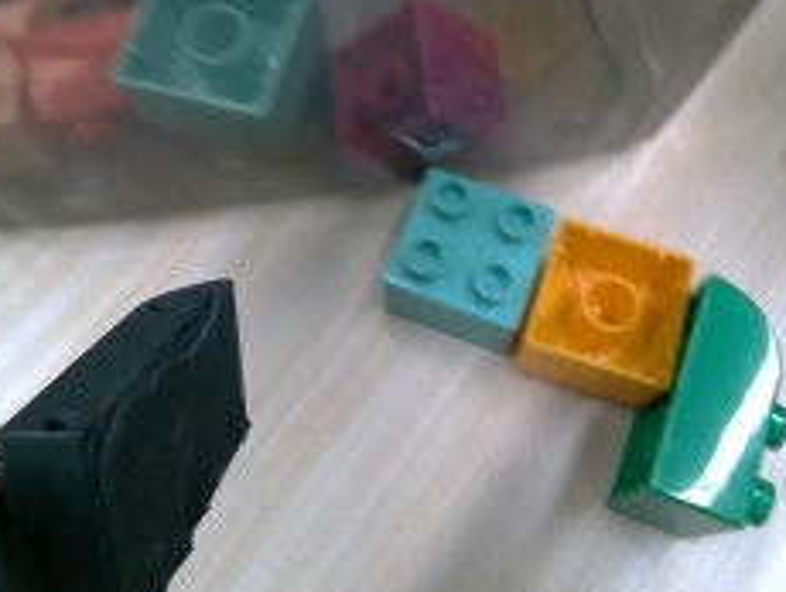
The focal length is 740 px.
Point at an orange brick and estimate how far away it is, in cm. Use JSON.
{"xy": [610, 302], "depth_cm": 16.8}
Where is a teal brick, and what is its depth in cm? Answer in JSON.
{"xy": [459, 278], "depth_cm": 16.6}
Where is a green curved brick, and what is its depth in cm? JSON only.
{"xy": [692, 487], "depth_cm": 13.9}
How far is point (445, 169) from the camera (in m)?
0.188
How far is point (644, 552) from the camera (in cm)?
16.4
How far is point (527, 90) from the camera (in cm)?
15.9
